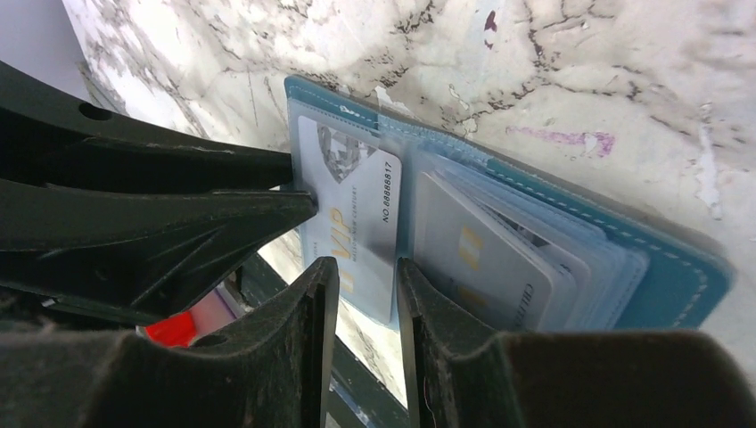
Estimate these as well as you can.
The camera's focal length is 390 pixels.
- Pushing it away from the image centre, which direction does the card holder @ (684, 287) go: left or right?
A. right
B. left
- A
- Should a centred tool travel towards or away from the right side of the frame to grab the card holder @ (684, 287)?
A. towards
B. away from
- A
